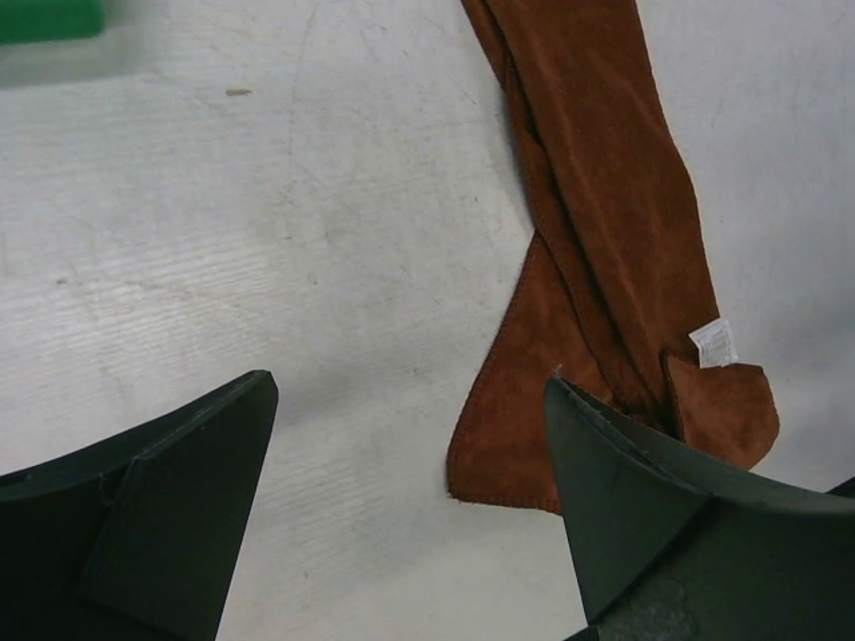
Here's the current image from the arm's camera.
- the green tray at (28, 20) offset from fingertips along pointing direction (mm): 149
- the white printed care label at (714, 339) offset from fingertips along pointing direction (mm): 118
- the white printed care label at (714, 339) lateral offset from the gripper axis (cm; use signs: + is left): -18.1
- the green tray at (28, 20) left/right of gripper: left
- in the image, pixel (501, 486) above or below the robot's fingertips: below
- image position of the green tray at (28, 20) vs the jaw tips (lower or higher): higher
